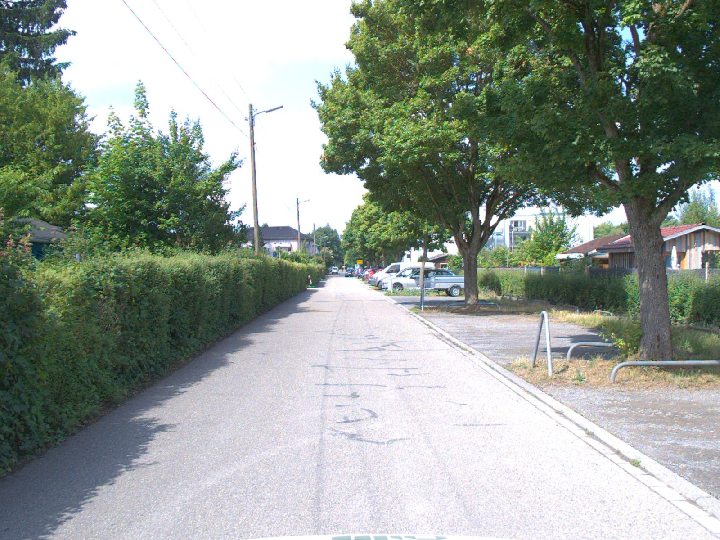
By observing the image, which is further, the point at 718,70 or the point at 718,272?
the point at 718,272

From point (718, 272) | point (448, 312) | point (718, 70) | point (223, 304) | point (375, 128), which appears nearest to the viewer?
point (718, 70)

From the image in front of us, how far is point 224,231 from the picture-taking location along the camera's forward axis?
75.1 ft

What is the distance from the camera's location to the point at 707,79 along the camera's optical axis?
9500mm

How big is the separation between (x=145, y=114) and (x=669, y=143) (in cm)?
1692

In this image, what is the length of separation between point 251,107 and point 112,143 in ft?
19.8

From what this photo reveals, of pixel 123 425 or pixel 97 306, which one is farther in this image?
pixel 97 306

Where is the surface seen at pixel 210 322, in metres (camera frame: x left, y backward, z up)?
(3.11, -15.06, -1.05)

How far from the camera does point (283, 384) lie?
9545mm

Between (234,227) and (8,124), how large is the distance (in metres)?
7.95

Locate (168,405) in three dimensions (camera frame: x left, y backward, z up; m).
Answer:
(2.09, -7.90, -1.40)

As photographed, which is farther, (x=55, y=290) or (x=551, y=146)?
(x=551, y=146)

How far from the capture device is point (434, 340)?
15351mm

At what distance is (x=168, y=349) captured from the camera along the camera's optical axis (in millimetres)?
10713

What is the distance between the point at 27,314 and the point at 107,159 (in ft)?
56.7

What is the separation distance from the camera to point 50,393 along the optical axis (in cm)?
627

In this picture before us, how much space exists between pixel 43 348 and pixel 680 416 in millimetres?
6338

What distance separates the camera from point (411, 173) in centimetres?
2454

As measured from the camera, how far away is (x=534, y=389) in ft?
30.2

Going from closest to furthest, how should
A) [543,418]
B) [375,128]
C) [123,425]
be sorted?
[123,425] → [543,418] → [375,128]

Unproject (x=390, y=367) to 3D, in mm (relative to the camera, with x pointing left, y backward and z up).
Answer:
(-462, -11156, -1423)

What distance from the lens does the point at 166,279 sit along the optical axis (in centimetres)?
1157

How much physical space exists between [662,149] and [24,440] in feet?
24.5
